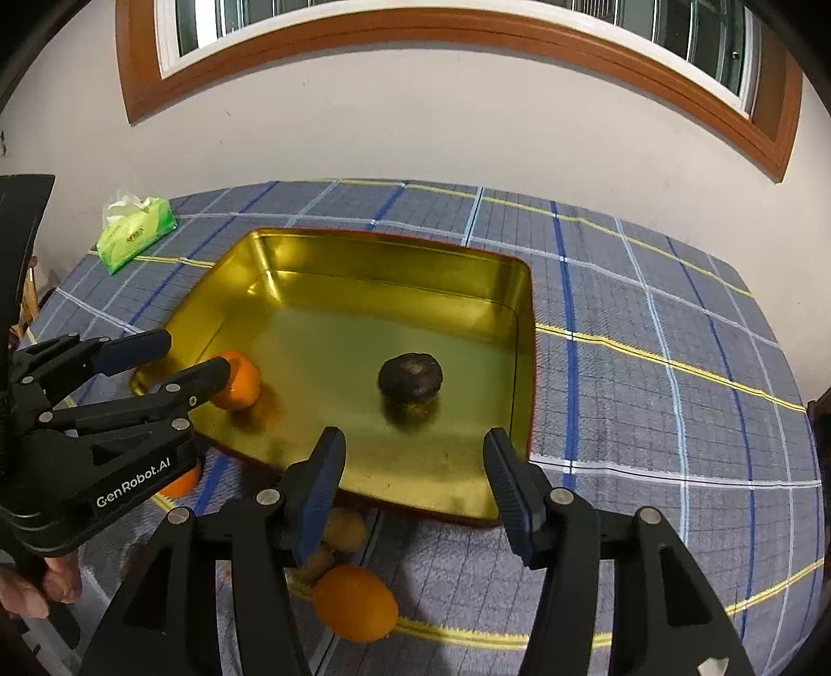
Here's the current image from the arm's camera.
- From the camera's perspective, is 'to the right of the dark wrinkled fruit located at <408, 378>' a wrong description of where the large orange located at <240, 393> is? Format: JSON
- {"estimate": "yes"}
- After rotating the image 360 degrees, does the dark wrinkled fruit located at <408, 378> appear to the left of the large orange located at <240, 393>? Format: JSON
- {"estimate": "no"}
